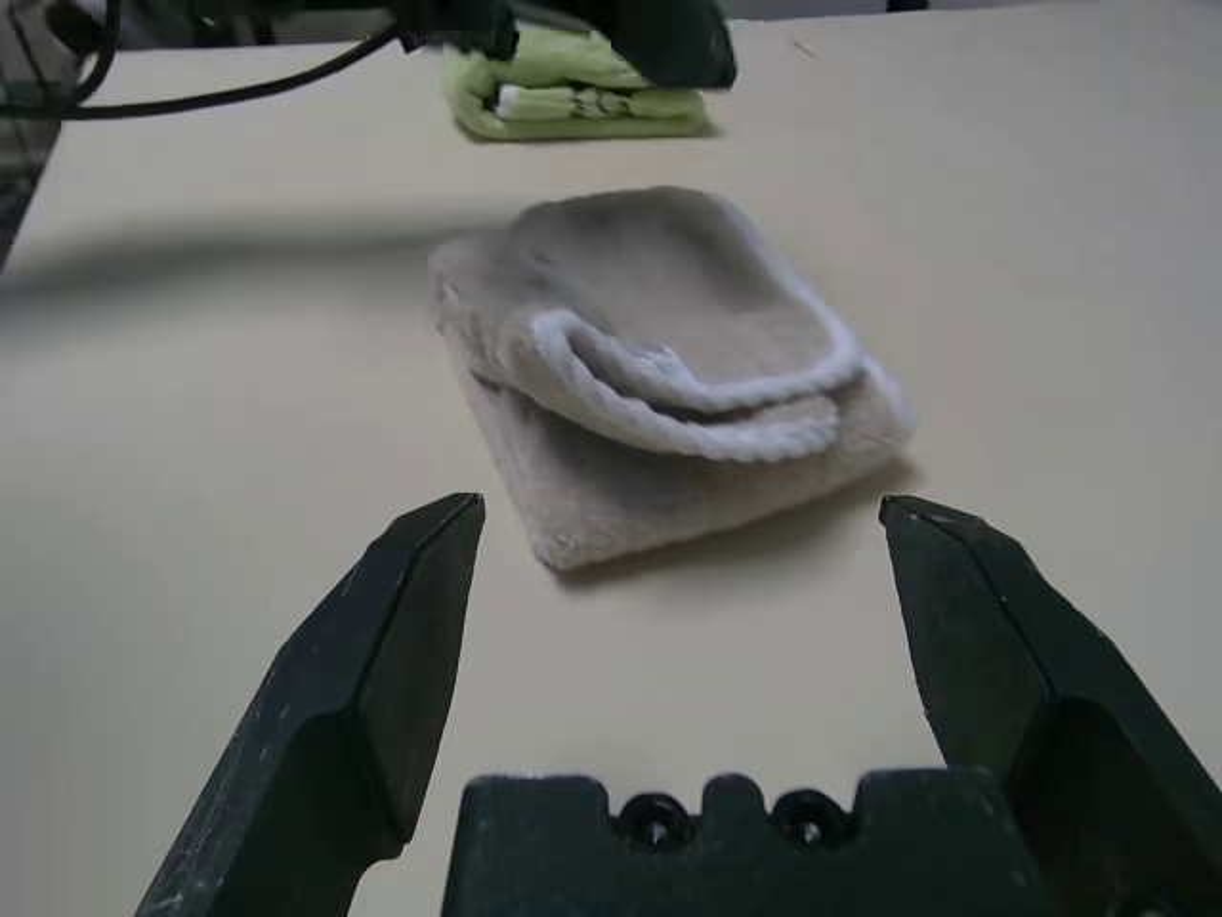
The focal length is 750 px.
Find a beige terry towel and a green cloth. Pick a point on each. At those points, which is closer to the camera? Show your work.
Beige terry towel: at (669, 392), depth ~ 22.3 cm
Green cloth: at (566, 86), depth ~ 49.4 cm
Comparison: 22.3 < 49.4
Answer: beige terry towel
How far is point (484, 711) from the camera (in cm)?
18.7
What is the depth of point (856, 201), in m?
0.441
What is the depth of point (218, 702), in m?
0.183
